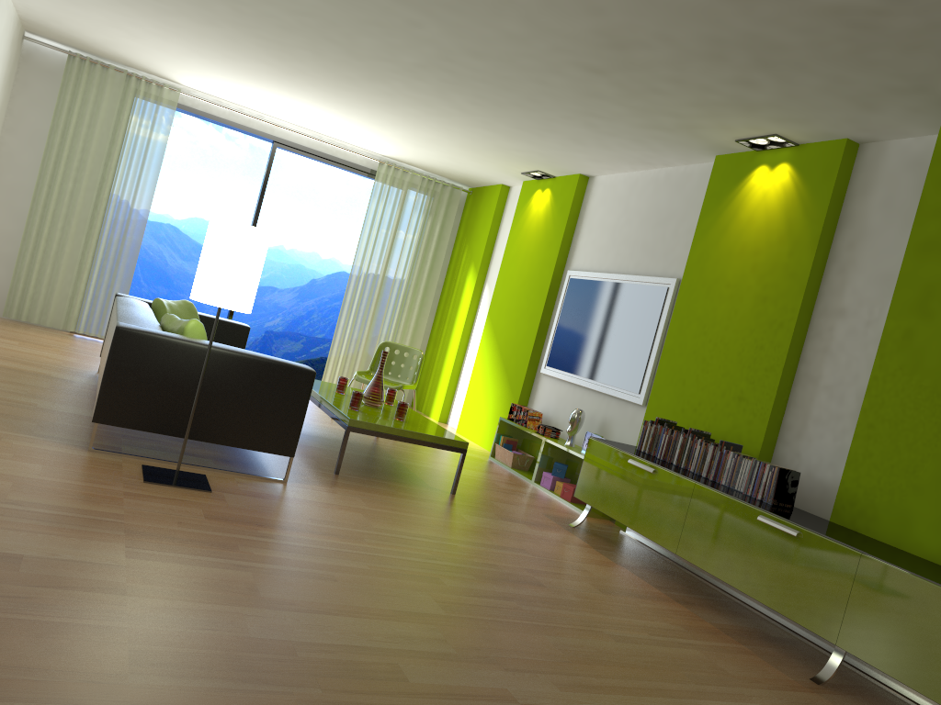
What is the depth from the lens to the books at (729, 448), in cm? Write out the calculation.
Edges: (726, 441), (717, 481)
Physical size parallel to the image plane ≈ 23.2 cm
Size in pixels = √((726 - 717)² + (481 - 441)²) = 41 px
Focal length ≈ 810 px
Distance = focal length × physical size / size in pixels = 810 × 23.2 / 41 = 458.3 cm
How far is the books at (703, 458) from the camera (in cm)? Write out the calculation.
Edges: (705, 440), (697, 477)
Physical size parallel to the image plane ≈ 21.6 cm
Size in pixels = √((705 - 697)² + (477 - 440)²) = 38 px
Distance = focal length × physical size / size in pixels = 810 × 21.6 / 38 = 460.4 cm
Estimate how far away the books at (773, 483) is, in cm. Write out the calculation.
Edges: (769, 463), (769, 503)
Physical size parallel to the image plane ≈ 20.9 cm
Size in pixels = 503 - 463 = 40 px
Distance = focal length × physical size / size in pixels = 810 × 20.9 / 40 = 423.2 cm
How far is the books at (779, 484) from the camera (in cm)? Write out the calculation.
Edges: (784, 468), (777, 504)
Physical size parallel to the image plane ≈ 19.1 cm
Size in pixels = √((784 - 777)² + (504 - 468)²) = 37 px
Distance = focal length × physical size / size in pixels = 810 × 19.1 / 37 = 418.1 cm
